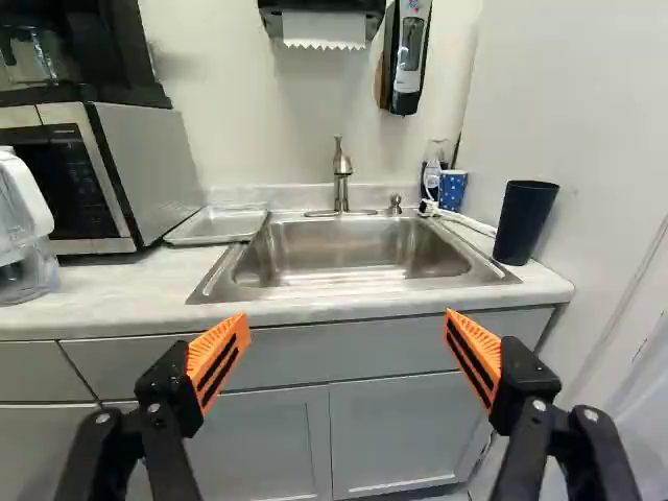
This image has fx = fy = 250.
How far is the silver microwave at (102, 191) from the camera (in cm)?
49.7
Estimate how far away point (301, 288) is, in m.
0.473
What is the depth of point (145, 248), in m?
0.629
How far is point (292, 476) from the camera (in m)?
0.703
